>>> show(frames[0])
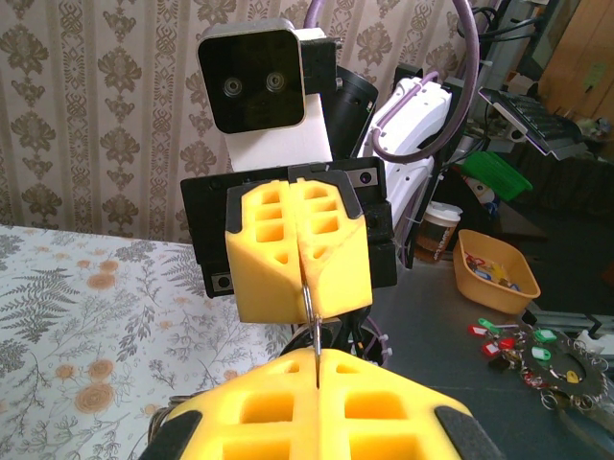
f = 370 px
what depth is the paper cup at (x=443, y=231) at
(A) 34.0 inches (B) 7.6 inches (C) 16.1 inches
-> A
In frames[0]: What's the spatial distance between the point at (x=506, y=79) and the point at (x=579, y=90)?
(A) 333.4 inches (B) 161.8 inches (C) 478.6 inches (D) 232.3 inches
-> B
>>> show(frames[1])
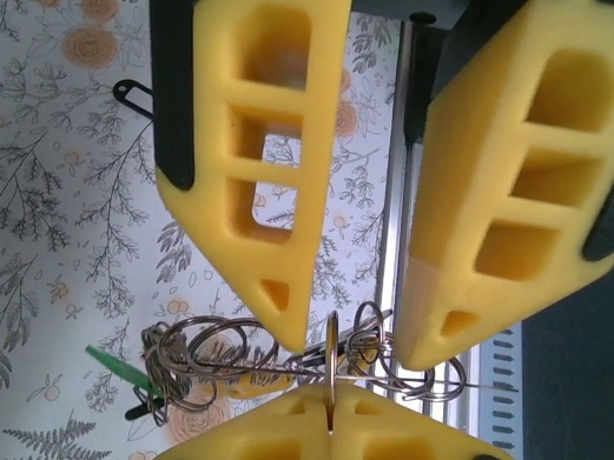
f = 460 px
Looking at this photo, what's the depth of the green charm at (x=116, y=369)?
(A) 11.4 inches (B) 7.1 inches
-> A
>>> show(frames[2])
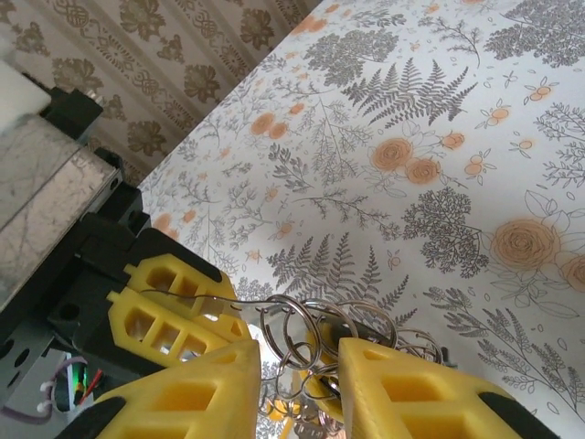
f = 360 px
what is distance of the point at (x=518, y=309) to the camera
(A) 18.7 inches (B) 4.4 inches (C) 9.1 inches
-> C
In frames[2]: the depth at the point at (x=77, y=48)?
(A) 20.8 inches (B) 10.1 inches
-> A
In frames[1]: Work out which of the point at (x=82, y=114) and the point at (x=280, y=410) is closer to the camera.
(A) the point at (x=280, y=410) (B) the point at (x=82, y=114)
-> A
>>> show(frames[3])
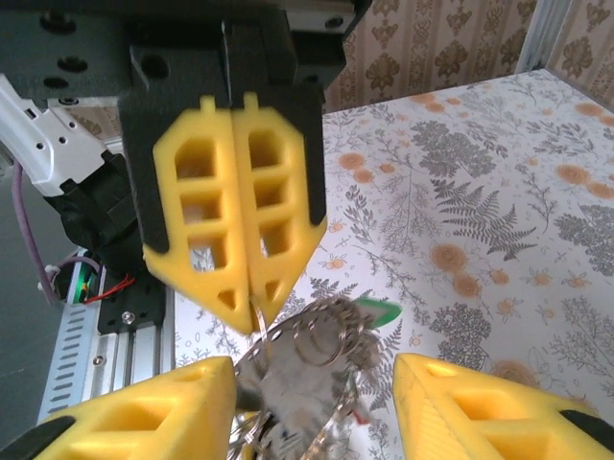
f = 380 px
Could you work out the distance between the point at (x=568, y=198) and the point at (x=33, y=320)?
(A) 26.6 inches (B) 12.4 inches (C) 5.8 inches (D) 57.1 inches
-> A
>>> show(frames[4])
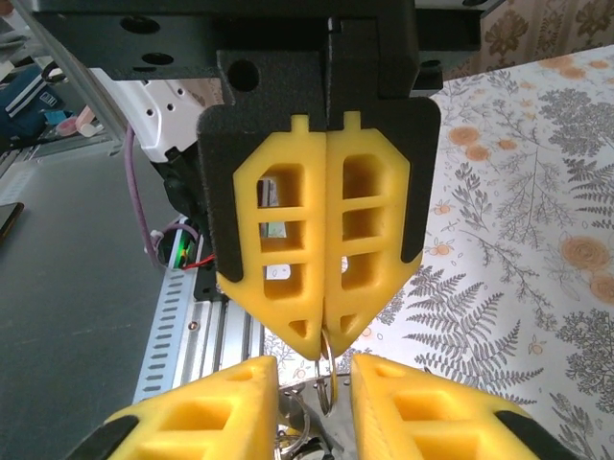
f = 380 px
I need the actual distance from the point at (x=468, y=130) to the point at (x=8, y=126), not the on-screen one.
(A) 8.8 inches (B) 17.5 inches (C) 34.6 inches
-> C
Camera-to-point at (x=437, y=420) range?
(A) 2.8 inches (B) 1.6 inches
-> A
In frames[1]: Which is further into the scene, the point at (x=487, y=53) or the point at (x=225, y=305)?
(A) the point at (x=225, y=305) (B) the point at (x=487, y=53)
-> A
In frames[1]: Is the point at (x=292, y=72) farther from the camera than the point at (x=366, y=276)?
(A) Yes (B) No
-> B
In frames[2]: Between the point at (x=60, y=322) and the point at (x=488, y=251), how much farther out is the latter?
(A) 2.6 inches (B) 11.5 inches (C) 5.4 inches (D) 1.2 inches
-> C
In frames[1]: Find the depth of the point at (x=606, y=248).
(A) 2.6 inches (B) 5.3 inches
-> A
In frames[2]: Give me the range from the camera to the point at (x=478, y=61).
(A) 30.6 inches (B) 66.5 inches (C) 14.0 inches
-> C
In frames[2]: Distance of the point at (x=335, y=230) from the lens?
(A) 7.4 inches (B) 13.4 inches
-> B
